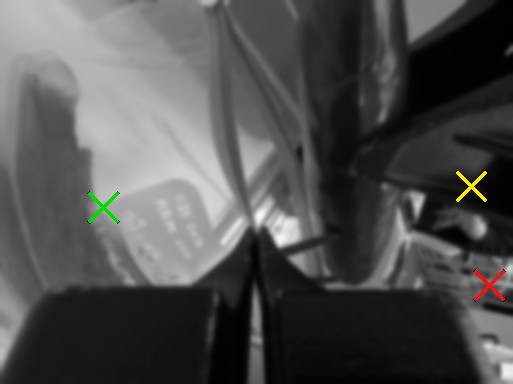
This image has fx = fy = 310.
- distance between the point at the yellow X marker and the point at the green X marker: 12 inches
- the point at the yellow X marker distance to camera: 4 inches
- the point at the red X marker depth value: 137 inches
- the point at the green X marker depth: 12 inches
